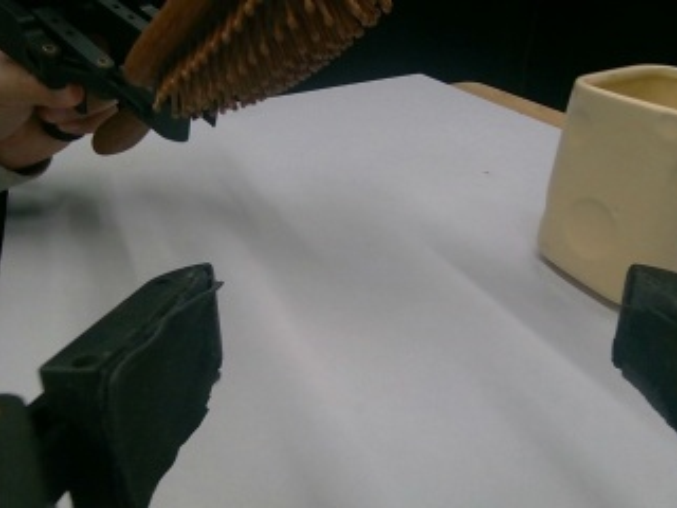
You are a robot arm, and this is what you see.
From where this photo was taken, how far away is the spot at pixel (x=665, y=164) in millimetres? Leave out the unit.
191
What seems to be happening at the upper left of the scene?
Someone's hand is by a dark gripper-like device that seems to be holding a wooden brush above the table.
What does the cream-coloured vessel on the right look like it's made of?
It looks like it's made of glazed ceramic.
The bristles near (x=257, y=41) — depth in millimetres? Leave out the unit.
167
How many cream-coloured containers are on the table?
Just one
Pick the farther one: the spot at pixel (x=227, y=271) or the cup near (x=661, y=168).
spot at pixel (x=227, y=271)
